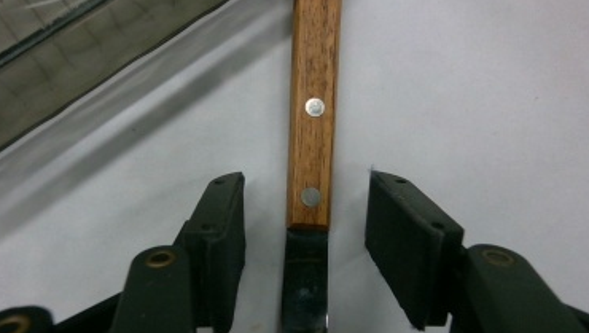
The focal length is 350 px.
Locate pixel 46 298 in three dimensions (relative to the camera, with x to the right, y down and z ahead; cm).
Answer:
(-7.5, 4.0, 10.0)

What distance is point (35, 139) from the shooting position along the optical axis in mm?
110

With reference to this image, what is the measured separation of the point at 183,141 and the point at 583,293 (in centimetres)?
13.6

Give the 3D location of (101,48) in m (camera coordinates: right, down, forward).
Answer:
(-0.057, -0.035, 0.100)

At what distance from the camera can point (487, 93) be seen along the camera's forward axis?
0.124 meters

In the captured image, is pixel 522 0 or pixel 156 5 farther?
pixel 522 0

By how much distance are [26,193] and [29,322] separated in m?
0.075

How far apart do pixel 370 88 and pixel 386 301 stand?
0.231 ft

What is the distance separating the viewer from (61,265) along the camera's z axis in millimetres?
102

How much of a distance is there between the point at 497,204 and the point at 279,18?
98mm

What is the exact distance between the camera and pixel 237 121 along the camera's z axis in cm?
11.6

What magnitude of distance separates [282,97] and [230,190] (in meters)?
0.046

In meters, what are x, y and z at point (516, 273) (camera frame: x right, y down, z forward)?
(0.039, 0.019, 0.062)

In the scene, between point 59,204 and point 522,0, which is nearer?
point 59,204

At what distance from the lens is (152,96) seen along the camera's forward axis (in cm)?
11.6

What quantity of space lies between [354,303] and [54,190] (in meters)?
0.102

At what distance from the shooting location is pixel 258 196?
0.365ft

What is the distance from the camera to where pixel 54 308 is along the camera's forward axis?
0.099 meters

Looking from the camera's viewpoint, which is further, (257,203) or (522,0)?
(522,0)

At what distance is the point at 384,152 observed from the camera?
0.117 metres

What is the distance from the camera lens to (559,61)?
12.9 centimetres
